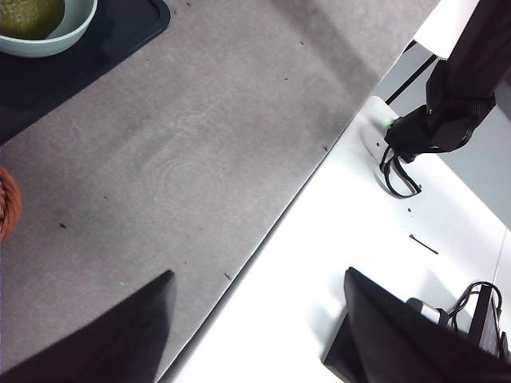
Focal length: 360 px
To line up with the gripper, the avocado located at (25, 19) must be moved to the right in this image.
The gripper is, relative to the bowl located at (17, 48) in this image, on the right.
